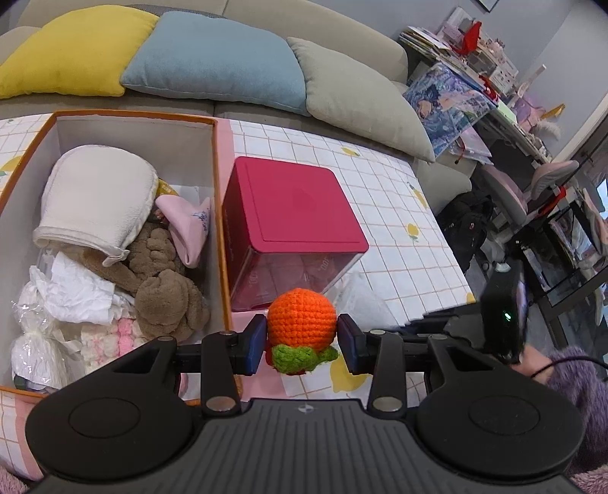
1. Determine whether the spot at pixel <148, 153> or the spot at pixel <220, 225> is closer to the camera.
spot at pixel <220, 225>
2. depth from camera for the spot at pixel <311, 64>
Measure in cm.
63.0
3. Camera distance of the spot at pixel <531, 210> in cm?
129.6
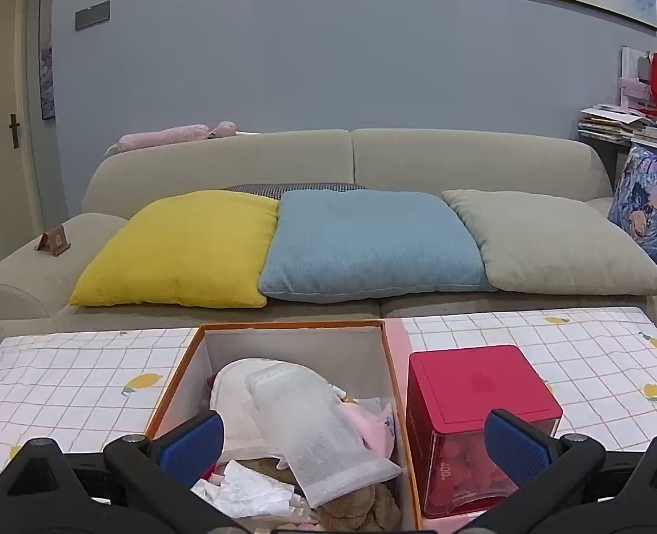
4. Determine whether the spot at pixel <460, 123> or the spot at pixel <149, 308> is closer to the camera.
spot at pixel <149, 308>
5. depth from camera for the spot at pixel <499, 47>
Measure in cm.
140.8
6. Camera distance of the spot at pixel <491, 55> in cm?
142.3
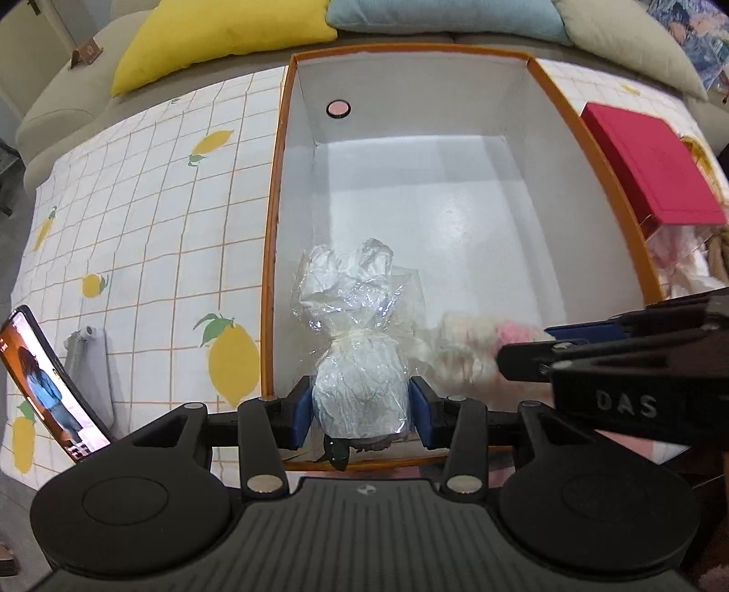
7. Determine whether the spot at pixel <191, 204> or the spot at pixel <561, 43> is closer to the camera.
spot at pixel <191, 204>
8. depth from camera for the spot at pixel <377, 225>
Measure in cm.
29.2
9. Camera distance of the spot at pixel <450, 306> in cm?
26.5
